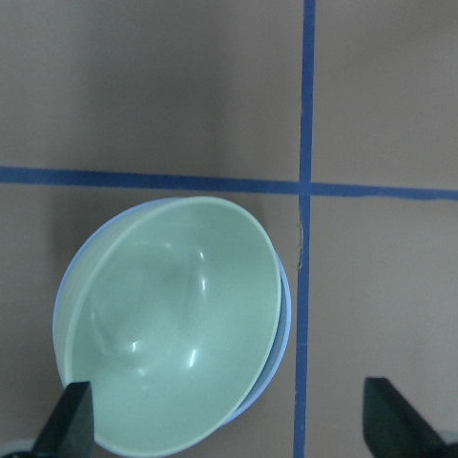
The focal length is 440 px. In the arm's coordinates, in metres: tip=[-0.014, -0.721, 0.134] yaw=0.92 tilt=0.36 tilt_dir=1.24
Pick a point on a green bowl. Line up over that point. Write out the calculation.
Green bowl: pixel (167, 304)
Where the gripper would land: (142, 321)
Gap right in the image ≈ 0.016 m
Gap up in the image ≈ 0.010 m
Image right, in the arm's axes = (cos(yaw), sin(yaw)) = (cos(0.92), sin(0.92)) = (0.606, 0.796)
Image up, in the arm's axes = (-sin(yaw), cos(yaw)) = (-0.796, 0.606)
Move = gap right × image right + gap up × image up = 0.016 × (0.606, 0.796) + 0.010 × (-0.796, 0.606) = (0.002, 0.019) m
New position = tip + move = (-0.014, -0.721) + (0.002, 0.019) = (-0.012, -0.702) m
Distance to move = √(0.002² + 0.019²) = 0.019 m
Lined up to begin with (within 0.02 m)? 0.019 < 0.02, so yes
